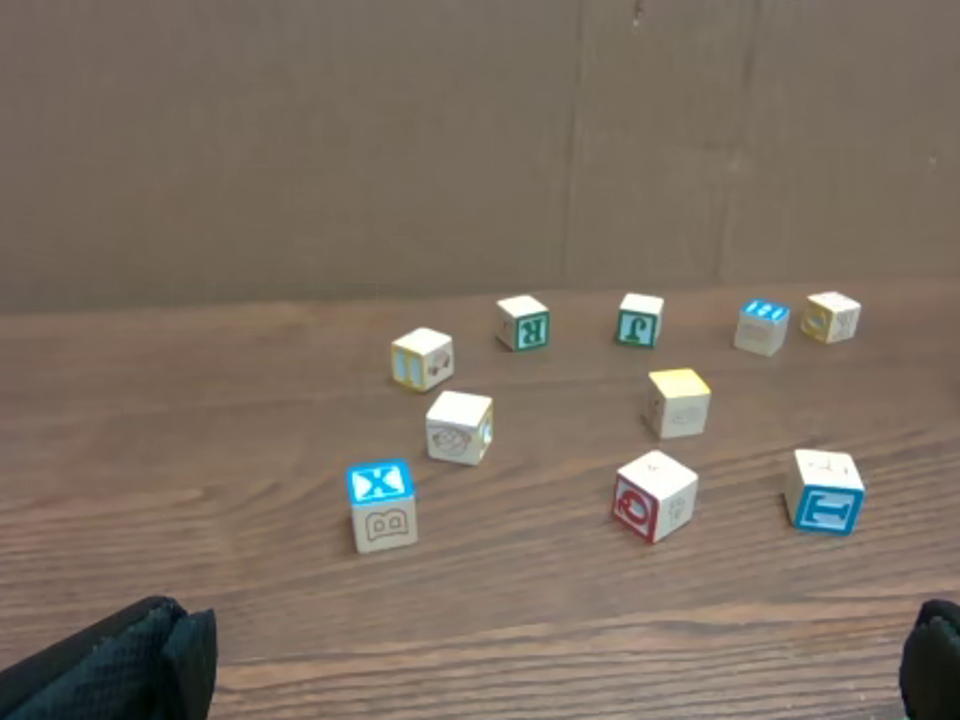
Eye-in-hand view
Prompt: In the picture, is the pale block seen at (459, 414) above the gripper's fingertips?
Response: yes

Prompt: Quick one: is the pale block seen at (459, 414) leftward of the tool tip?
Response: yes

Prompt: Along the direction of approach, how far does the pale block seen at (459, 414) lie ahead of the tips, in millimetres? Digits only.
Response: 278

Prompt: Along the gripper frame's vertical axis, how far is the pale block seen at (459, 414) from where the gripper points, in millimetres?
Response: down 113

